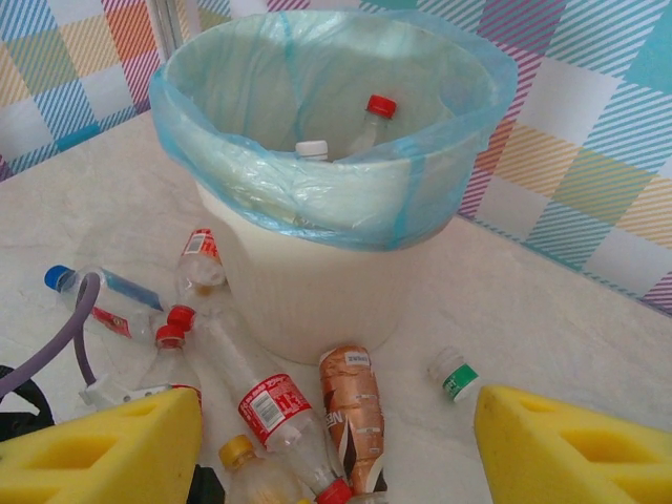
Which sideways move, left or right, lines the gripper up with the blue bag at pixel x=315, y=189? left
the move from the blue bag at pixel x=315, y=189 to the red-capped bottle at pixel x=380, y=105 in camera left/right, up/down, forward/back? 2.4 inches to the right, then 4.7 inches up, then 7.3 inches forward
